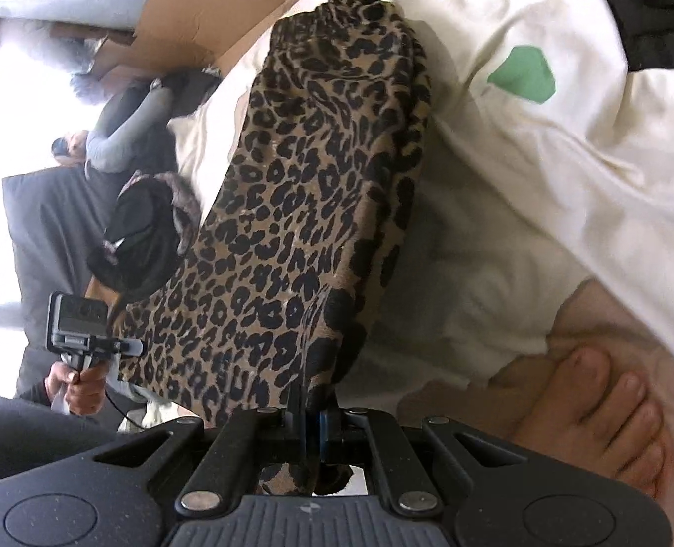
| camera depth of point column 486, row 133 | 19.8 cm |
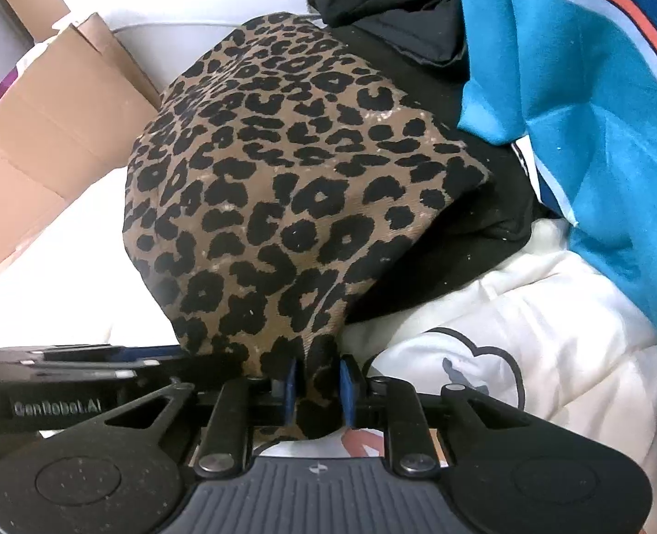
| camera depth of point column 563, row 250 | 17.2 cm |
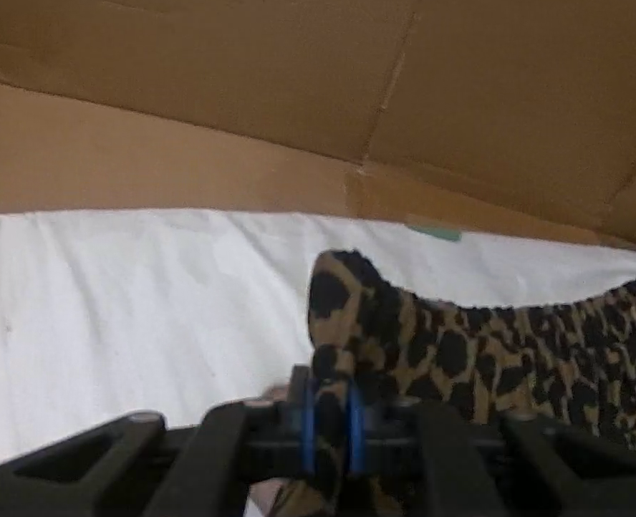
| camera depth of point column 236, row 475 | 7.8 cm |
